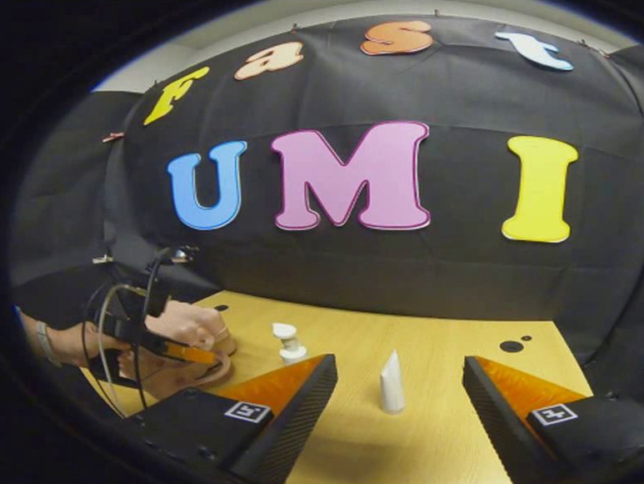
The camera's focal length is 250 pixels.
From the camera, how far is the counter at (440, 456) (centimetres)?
That's 18.5 centimetres.
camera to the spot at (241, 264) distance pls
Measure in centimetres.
I'd estimate 79.8 centimetres.
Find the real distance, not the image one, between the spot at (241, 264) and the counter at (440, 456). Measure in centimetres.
I get 77.5 centimetres.
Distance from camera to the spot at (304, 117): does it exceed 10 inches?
yep
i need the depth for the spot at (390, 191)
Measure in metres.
The camera is 0.522 metres from the spot at (390, 191).
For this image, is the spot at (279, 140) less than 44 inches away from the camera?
yep
